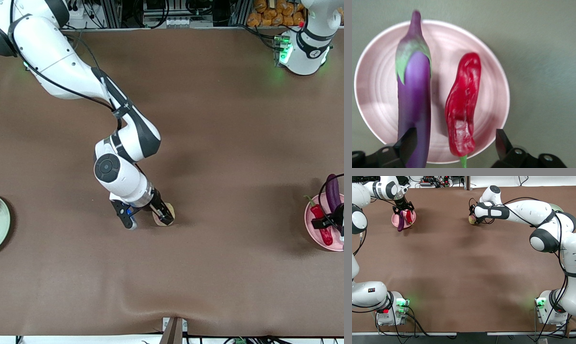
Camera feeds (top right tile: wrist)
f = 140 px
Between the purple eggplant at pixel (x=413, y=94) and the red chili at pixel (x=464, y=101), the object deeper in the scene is the red chili.
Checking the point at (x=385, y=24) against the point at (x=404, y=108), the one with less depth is the point at (x=404, y=108).
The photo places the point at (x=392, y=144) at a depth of 8 inches.
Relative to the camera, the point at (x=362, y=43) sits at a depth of 7 inches.
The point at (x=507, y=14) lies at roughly 6 inches from the camera.
